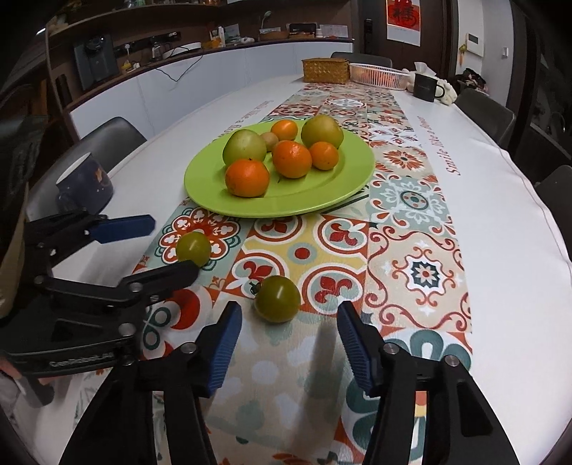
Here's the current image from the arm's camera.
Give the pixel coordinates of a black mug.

(425, 88)

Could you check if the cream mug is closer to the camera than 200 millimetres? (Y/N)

I don't see any cream mug in this image.

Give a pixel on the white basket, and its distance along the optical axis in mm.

(379, 75), 556 millimetres

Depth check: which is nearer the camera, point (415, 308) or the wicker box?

It looks like point (415, 308) is nearer.

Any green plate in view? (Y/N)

Y

